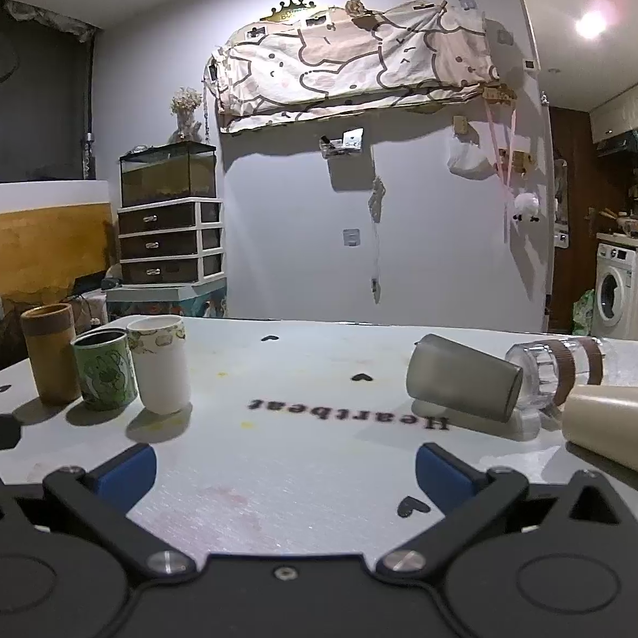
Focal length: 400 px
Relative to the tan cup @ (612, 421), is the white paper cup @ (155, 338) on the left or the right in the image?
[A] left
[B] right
A
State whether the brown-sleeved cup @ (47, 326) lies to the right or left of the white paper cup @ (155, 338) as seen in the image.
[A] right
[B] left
B
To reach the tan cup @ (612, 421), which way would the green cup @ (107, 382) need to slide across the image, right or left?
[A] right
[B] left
A
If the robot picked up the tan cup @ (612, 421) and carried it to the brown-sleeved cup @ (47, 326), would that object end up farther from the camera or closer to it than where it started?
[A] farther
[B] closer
A
